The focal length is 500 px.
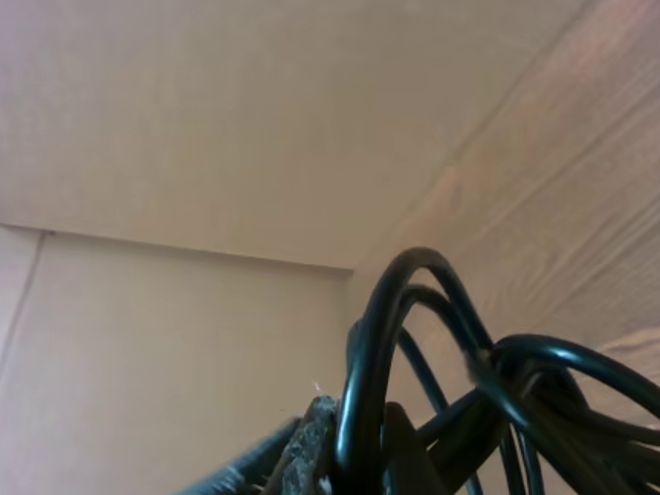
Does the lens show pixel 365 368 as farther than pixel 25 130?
No

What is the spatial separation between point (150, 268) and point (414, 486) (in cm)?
111.0

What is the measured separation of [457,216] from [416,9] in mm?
324

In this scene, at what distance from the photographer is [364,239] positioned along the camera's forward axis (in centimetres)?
103.5

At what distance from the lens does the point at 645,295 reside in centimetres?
44.4

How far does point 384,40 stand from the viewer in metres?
0.605

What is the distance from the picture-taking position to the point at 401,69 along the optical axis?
2.111ft

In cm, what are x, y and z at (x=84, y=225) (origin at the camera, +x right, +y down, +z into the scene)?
(-45.1, -4.1, 95.7)

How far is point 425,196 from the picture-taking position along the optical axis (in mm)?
882

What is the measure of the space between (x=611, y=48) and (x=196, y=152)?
0.581m

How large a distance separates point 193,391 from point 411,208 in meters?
0.565

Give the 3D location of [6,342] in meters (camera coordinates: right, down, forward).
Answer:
(-0.587, 0.174, 0.957)

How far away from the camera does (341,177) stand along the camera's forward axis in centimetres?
84.9

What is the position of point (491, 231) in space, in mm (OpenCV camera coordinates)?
(229, -23, 685)

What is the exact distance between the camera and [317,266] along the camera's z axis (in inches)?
48.23

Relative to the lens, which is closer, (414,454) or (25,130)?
(414,454)

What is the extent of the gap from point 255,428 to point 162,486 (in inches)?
7.53

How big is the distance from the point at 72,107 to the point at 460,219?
1.874 feet

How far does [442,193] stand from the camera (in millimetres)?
829

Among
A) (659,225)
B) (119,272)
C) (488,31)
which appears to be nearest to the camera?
(659,225)

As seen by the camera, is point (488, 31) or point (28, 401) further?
point (28, 401)

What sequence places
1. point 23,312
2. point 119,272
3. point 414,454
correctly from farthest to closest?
point 119,272
point 23,312
point 414,454

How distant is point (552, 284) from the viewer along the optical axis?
56.3 centimetres
